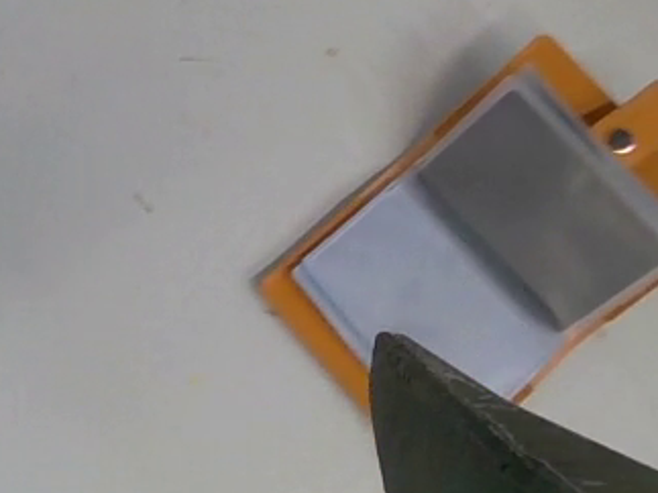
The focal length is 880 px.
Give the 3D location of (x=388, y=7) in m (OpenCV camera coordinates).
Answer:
(0.024, -0.104, 0.392)

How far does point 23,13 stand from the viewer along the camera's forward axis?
14.09 inches

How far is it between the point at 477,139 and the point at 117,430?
7.17 inches

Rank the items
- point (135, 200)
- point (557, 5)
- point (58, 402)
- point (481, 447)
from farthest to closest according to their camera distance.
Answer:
point (557, 5)
point (135, 200)
point (58, 402)
point (481, 447)

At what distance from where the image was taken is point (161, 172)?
1.174 feet

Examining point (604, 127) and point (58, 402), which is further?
point (604, 127)

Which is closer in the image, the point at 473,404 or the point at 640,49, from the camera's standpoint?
the point at 473,404

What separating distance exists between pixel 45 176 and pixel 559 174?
0.661ft

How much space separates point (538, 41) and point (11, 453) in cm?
26.2

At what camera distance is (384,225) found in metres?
0.364

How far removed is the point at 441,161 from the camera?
366mm

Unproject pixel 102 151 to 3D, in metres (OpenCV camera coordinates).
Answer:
(-0.094, -0.039, 0.354)

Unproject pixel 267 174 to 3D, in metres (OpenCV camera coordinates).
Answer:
(-0.027, -0.030, 0.367)

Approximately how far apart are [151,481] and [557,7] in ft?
0.881

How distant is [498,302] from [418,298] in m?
0.032

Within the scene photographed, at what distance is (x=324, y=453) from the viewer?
35.1 centimetres

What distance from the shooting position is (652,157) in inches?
14.05

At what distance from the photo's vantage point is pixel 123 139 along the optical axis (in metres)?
0.357

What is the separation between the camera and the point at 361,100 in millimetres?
382

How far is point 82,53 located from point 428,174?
0.153 metres

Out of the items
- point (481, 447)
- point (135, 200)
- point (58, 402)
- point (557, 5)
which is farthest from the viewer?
point (557, 5)

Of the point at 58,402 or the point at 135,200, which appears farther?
the point at 135,200

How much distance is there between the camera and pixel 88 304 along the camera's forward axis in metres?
0.342
